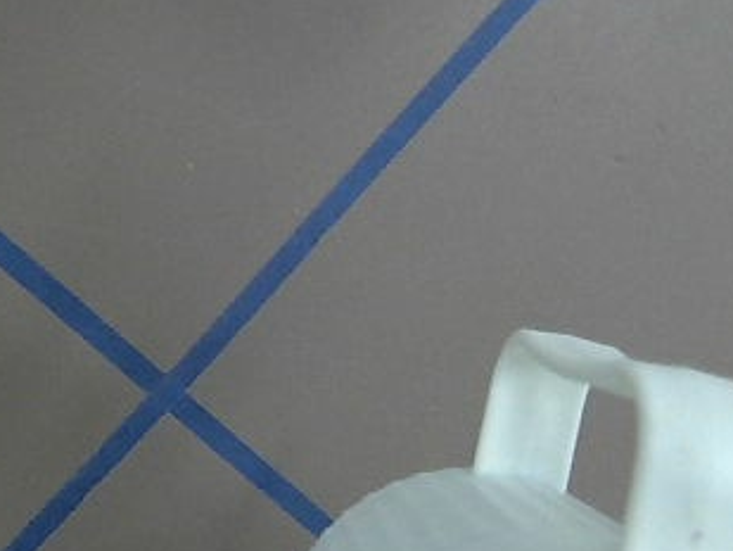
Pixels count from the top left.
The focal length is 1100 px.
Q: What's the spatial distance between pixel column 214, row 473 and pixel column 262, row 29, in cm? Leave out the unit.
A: 16.5
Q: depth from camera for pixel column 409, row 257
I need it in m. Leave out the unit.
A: 0.418
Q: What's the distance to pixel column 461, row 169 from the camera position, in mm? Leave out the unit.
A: 417
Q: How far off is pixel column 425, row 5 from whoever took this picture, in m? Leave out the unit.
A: 0.401
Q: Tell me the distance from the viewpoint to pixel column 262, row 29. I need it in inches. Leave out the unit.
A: 15.2
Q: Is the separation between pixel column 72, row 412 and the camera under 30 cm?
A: No.
